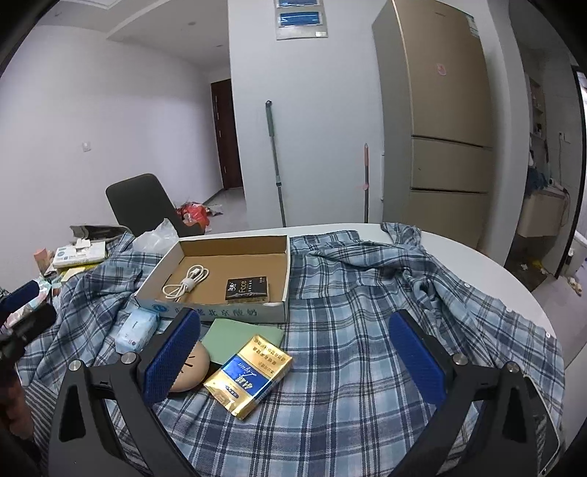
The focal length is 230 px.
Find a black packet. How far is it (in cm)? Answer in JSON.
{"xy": [247, 290], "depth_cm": 32.3}
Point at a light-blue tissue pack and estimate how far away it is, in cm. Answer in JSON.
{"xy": [137, 328], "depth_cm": 24.8}
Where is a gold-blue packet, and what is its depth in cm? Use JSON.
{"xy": [250, 374], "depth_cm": 19.7}
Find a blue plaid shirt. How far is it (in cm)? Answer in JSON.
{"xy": [367, 312], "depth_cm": 28.5}
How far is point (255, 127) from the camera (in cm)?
129.4
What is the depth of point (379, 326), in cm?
27.0
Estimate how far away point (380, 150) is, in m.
1.293
